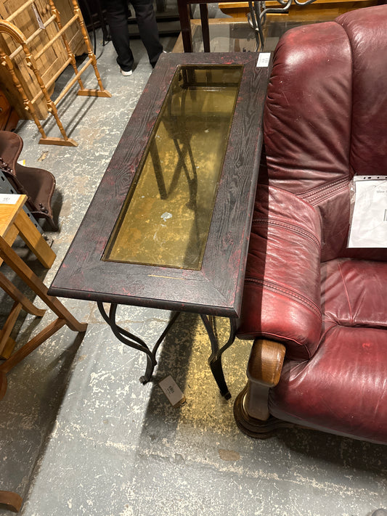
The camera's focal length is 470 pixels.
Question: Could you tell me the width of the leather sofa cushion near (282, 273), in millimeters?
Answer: 226

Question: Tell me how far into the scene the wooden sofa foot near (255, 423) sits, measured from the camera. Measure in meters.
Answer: 1.652

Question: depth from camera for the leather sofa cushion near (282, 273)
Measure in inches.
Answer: 56.0

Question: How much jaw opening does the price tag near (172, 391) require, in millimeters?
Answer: 59

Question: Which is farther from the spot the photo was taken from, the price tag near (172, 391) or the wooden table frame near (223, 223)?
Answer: price tag

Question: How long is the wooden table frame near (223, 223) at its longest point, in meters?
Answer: 0.967

